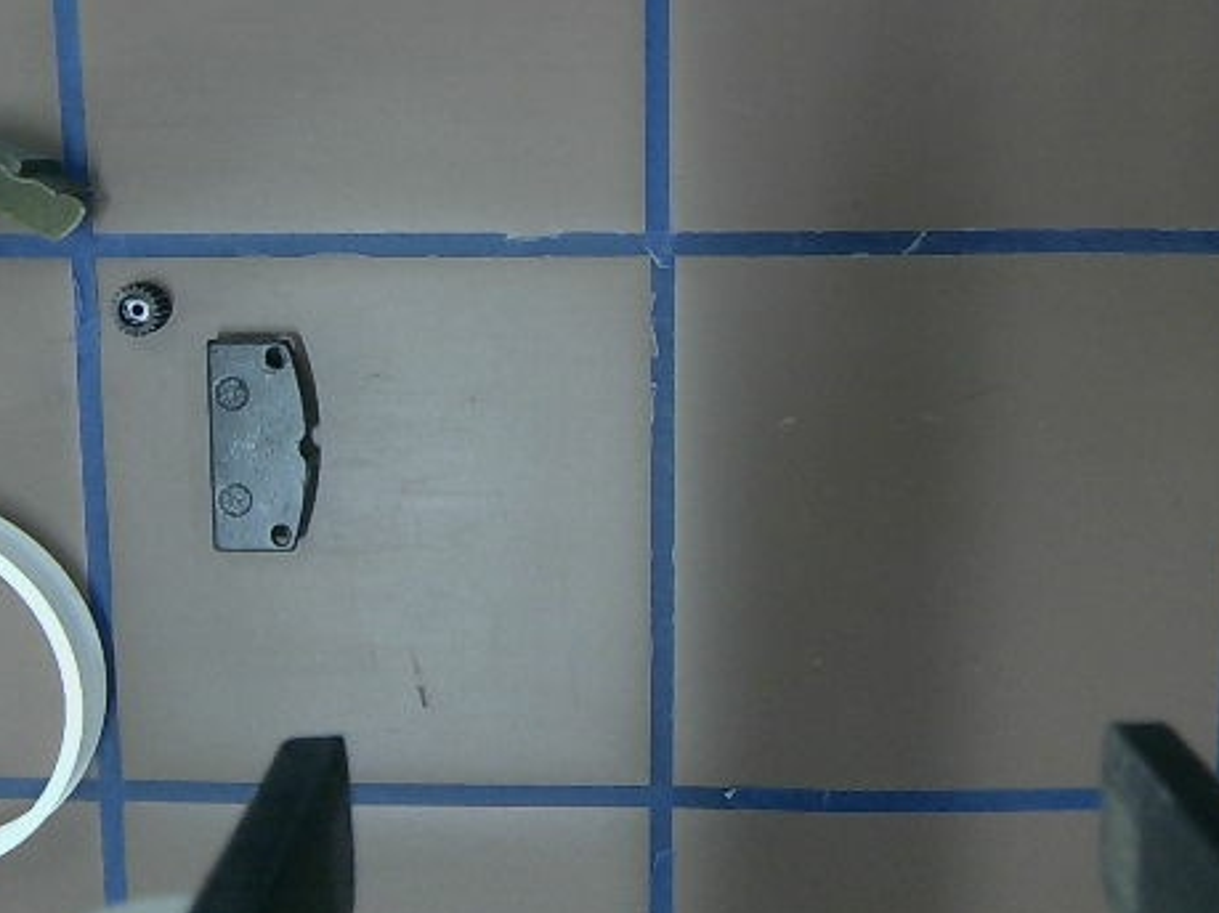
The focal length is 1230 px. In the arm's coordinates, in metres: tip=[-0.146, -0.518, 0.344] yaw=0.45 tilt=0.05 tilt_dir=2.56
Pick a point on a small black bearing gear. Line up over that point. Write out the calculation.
Small black bearing gear: pixel (144, 303)
Spot straight below the gripper: (678, 390)
Gap right in the image ≈ -0.218 m
Gap up in the image ≈ 0.042 m
Image right, in the arm's axes = (cos(yaw), sin(yaw)) = (cos(0.45), sin(0.45)) = (0.900, 0.435)
Image up, in the arm's axes = (-sin(yaw), cos(yaw)) = (-0.435, 0.900)
Move = gap right × image right + gap up × image up = -0.218 × (0.900, 0.435) + 0.042 × (-0.435, 0.900) = (-0.214, -0.057) m
Goal = tip + move = (-0.146, -0.518) + (-0.214, -0.057) = (-0.360, -0.575) m
Distance to move = √((-0.214)² + (-0.057)²) = 0.221 m
Lined up already (within 0.02 m)? 0.221 ≥ 0.02, so no
